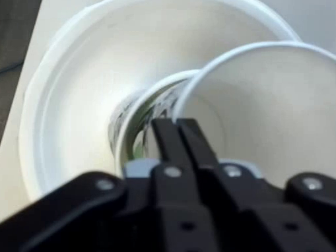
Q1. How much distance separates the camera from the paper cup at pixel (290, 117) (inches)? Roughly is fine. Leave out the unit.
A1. 9

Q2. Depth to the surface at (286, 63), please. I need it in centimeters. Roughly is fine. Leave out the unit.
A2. 21

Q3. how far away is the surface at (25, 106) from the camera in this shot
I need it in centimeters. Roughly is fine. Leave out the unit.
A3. 33

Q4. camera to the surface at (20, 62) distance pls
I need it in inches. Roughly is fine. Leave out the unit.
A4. 45

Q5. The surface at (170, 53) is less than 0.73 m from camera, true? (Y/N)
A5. Y.

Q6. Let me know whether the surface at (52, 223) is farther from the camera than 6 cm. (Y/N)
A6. Y.

